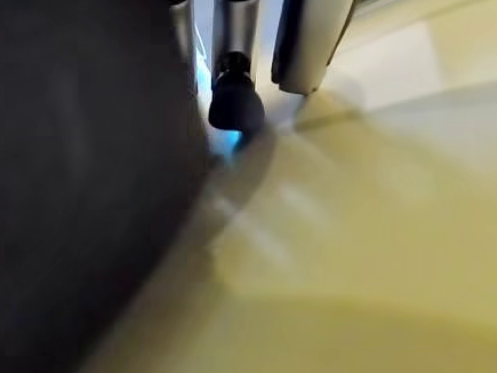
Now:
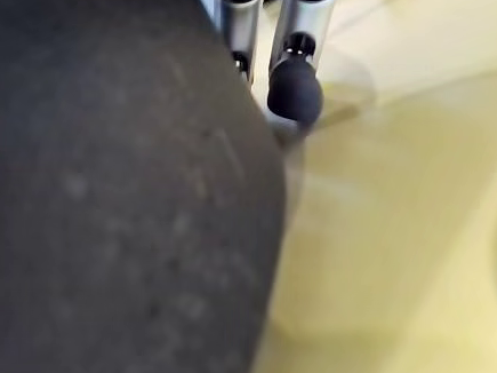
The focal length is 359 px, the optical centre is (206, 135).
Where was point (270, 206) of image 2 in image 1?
moved
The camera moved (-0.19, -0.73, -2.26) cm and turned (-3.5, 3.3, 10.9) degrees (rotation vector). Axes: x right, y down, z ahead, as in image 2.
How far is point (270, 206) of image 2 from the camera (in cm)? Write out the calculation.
In image 1: it moved, so can't triangulate
Estimated depth ≈ 7.2 cm
